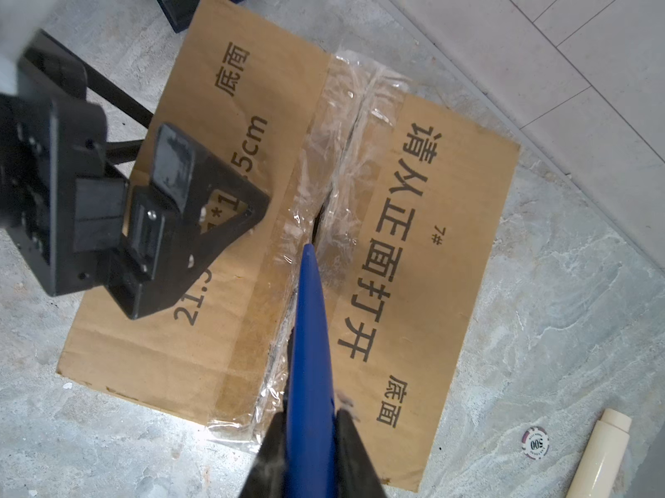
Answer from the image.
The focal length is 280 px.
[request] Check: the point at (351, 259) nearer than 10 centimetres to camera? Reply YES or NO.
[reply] NO.
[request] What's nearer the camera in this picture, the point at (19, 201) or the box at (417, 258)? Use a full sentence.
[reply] Comparing the point at (19, 201) with the box at (417, 258), the nearer to the camera is the point at (19, 201).
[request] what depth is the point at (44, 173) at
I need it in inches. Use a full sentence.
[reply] From the viewpoint of this photo, the point at (44, 173) is 3.2 inches away.
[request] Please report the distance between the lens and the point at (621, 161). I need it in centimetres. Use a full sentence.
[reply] The point at (621, 161) has a depth from the camera of 41.3 centimetres.
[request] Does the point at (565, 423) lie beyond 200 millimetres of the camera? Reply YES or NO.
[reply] YES.
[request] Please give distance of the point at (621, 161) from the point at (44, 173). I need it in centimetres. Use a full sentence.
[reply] Measured point to point, the point at (621, 161) and the point at (44, 173) are 57.4 centimetres apart.
